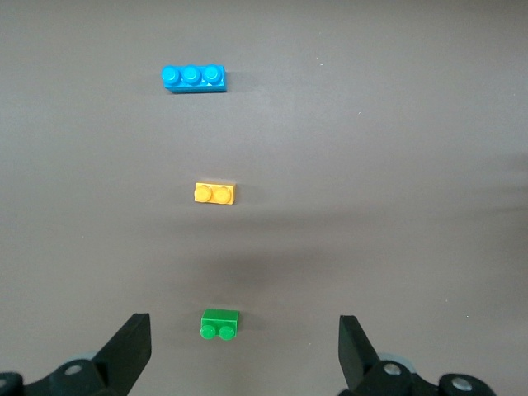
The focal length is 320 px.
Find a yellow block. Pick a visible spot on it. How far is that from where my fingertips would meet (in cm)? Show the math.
Where the fingertips would meet: pixel (246, 322), depth ≈ 16.4 cm
Yellow block: pixel (208, 193), depth ≈ 51.7 cm
Forward = object depth − fingertip depth = 51.7 − 16.4 = 35.3 cm
Right of the fingertips ≈ -8.4 cm
Down from the fingertips ≈ -7.5 cm
Distance = √(forward² + right² + down²) = √(35.3² + (-8.4)² + (-7.5)²) = 37.1 cm
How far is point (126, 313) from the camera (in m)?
0.60
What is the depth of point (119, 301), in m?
0.59
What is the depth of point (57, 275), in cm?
58.4
